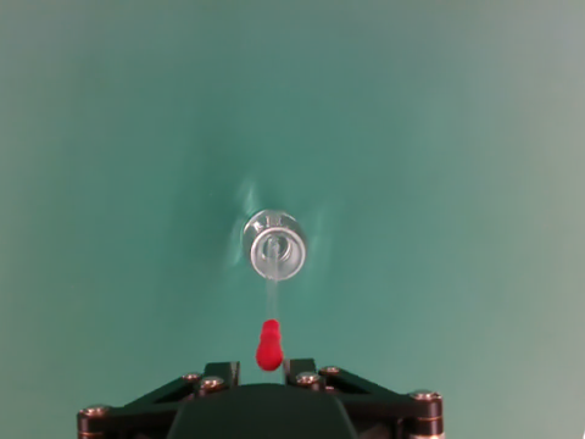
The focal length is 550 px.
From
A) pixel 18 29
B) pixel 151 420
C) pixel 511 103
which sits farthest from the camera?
pixel 511 103

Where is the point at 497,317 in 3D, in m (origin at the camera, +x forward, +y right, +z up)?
(0.473, 0.173, -0.083)

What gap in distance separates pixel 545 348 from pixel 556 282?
0.190 feet

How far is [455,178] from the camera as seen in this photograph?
45.3cm

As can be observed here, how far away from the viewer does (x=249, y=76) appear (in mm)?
427

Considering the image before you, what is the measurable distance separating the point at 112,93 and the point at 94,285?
0.15m

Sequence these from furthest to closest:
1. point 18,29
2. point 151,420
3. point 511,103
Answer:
point 511,103 → point 18,29 → point 151,420

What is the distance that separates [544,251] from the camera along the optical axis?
468mm

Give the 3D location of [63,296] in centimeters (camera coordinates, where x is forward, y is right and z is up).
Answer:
(43.7, -18.5, -6.3)

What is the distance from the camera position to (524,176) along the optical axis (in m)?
0.46

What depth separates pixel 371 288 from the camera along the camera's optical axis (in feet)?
1.51

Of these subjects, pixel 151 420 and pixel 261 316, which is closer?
pixel 151 420

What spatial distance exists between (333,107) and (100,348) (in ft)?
0.89

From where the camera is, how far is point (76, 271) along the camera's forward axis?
1.427ft

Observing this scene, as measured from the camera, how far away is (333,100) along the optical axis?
0.43 meters

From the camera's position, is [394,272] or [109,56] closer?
[109,56]

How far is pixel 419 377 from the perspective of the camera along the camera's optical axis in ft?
1.56

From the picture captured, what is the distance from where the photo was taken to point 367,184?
17.61 inches

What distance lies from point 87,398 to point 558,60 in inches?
18.43

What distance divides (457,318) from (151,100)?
30.7cm

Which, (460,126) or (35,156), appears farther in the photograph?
(460,126)

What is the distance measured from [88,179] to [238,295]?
15.1cm

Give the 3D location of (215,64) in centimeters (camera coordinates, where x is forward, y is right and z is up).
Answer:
(42.3, -6.0, 11.9)
